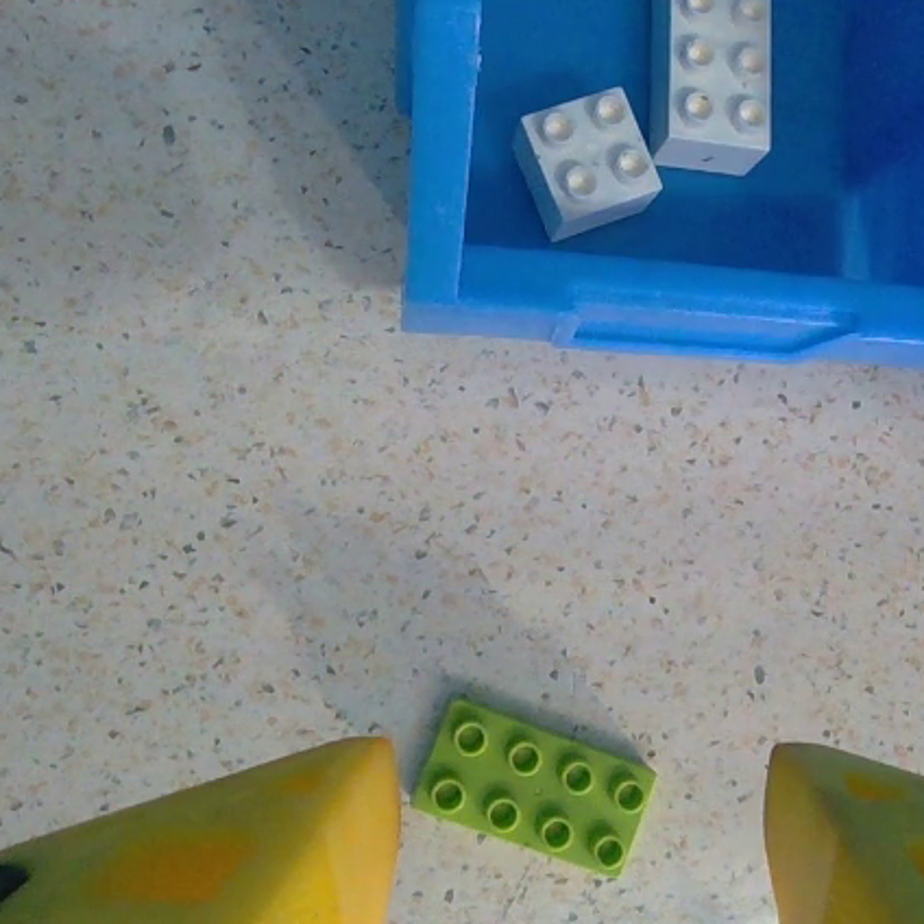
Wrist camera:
longest extent of the green brick @ column 504, row 776:
62 mm
object width the green brick @ column 504, row 776:
31 mm
depth of the green brick @ column 504, row 776:
233 mm
